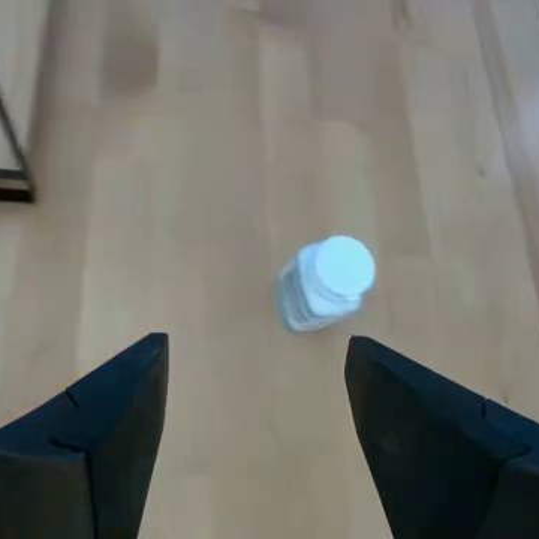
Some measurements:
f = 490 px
**Relative to the gripper, how far over to the left or right is the white bottle near (x=328, y=282), in centimeters? Roughly is fine.**
6 right

